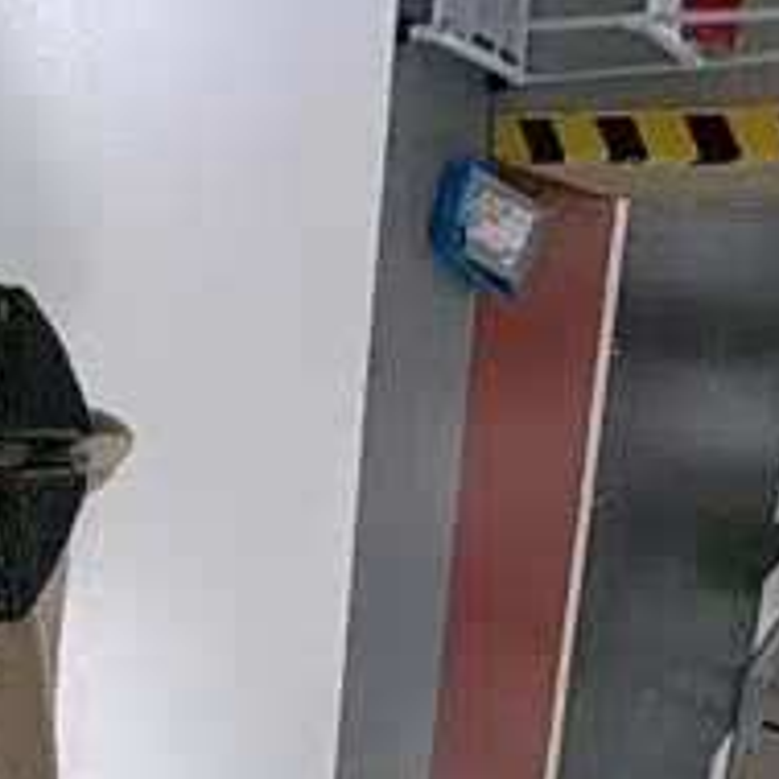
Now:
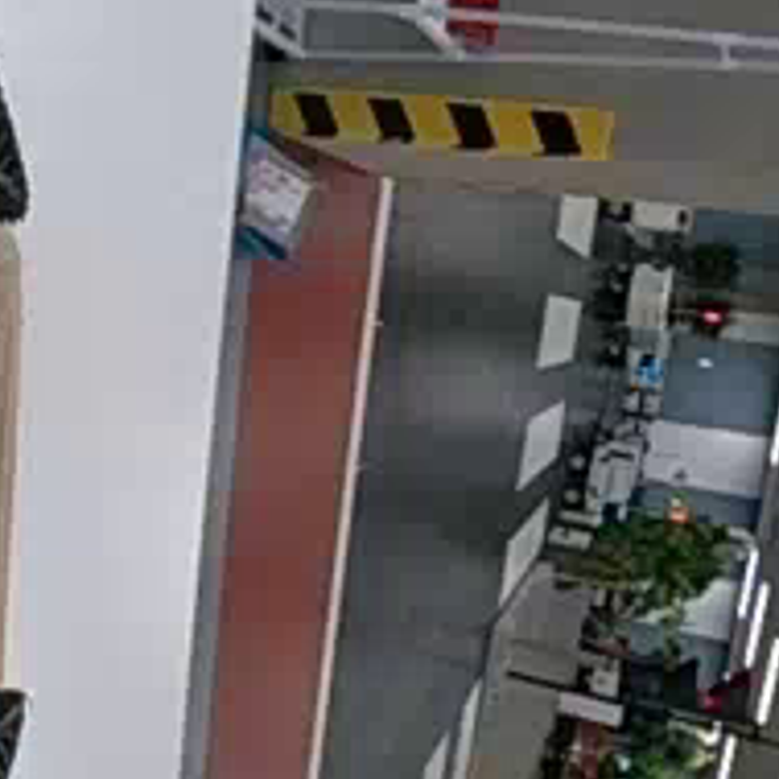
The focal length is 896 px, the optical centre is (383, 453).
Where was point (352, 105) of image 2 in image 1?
[579, 127]
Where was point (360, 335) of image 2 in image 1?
[595, 362]
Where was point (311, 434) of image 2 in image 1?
[540, 470]
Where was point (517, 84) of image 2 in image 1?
[764, 87]
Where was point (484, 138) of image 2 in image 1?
[728, 149]
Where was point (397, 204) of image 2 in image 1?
[632, 225]
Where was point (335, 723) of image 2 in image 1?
[568, 771]
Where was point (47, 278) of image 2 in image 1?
[121, 383]
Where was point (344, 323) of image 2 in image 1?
[576, 353]
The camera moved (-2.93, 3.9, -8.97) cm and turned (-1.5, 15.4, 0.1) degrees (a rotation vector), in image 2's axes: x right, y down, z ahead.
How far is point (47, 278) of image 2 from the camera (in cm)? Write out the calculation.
Same point in image 1: (121, 383)
Lens distortion: small
With the camera's turn undone = (121, 383) rotated by (1.5, -15.4, -0.1) degrees = (-172, 349)
Parallax in x = -172 - 47 = -219 px
Pixels from centre = -172 - 383 = -555 px
Depth = (focal length * move right - pixels from centre * move ahead) / parallax = (896 * (-2.93) - (-555) * (-8.97)) / (-219) = (-2625.28 - 4978.35) / (-219) = -7603.63 / (-219) = 34.7 cm
